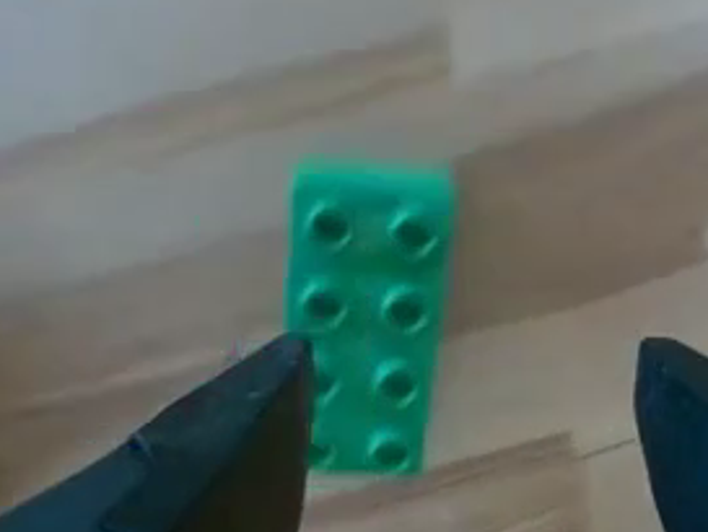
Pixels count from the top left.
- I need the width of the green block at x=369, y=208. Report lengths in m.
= 0.031
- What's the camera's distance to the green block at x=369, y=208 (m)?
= 0.161
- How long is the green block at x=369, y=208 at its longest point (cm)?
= 6.4
